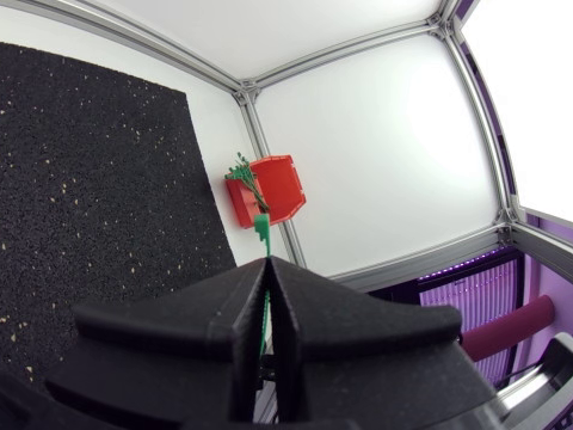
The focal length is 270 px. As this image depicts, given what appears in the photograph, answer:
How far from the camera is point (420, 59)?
27.60 inches

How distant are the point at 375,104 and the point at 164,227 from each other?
2.348ft

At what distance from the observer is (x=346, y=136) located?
0.817m

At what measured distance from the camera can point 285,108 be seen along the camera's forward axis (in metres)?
0.847

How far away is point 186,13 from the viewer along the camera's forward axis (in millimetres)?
405

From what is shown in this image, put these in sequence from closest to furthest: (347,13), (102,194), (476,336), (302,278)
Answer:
(302,278), (102,194), (347,13), (476,336)

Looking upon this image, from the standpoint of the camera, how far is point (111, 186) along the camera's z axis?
0.291 m

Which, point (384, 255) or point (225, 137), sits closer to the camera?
point (225, 137)

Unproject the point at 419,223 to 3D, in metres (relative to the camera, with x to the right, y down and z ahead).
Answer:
(0.433, 0.035, 0.807)

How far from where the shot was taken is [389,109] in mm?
765

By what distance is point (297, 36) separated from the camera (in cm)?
63.6

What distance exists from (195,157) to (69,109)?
277mm

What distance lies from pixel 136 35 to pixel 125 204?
0.319 meters

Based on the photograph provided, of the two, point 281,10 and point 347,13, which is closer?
point 281,10

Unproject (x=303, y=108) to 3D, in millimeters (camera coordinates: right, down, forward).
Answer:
(60, -346, 833)

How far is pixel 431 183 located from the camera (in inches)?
30.47

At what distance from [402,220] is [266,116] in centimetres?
56.7

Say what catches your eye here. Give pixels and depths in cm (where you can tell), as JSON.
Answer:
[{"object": "red box", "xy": [278, 192], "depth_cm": 78.2}, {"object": "tie", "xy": [267, 244]}]
